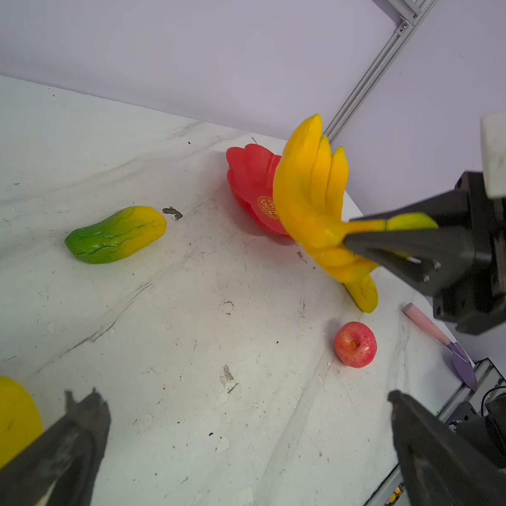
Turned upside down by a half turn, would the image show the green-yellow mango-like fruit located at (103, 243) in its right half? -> yes
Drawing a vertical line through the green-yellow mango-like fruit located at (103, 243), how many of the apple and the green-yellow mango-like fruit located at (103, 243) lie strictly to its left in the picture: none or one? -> none
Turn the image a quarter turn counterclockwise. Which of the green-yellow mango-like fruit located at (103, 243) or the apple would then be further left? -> the green-yellow mango-like fruit
